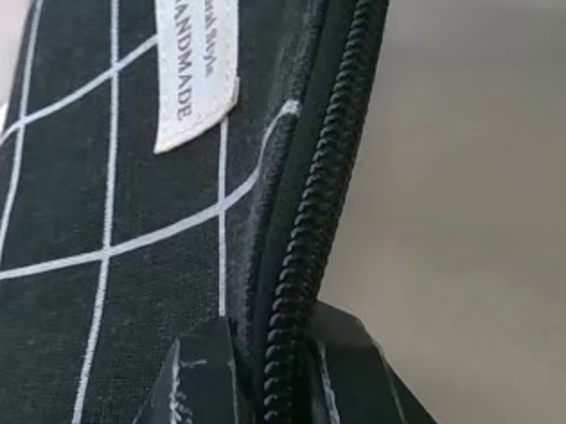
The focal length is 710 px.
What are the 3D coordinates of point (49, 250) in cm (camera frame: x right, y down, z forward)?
(-5.3, 0.9, 15.6)

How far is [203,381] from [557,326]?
0.269ft

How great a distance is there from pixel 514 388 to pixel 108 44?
4.84 inches

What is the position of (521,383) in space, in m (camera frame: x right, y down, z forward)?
(0.040, 0.029, 0.122)

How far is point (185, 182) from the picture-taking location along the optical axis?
130 millimetres

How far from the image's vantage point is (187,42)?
144 mm

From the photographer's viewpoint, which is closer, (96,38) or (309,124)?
(309,124)

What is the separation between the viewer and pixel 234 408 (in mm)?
65

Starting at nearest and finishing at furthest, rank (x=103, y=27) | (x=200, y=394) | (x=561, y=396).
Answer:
(x=200, y=394) < (x=561, y=396) < (x=103, y=27)

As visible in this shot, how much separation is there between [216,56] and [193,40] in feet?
0.036

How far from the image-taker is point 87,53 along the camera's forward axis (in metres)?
0.188

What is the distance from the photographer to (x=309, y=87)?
0.082 meters

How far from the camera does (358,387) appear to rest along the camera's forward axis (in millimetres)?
68

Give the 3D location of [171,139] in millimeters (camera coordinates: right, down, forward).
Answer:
(-22, -14, 138)

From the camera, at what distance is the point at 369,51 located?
8.3 cm

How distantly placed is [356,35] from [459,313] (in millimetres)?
66

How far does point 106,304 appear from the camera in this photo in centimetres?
13.1

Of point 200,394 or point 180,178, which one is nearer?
point 200,394

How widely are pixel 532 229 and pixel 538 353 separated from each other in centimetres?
2.6

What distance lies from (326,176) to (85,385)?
7.2 centimetres

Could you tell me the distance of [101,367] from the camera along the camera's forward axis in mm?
124

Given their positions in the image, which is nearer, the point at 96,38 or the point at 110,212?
the point at 110,212

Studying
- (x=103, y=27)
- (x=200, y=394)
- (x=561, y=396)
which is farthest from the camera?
(x=103, y=27)
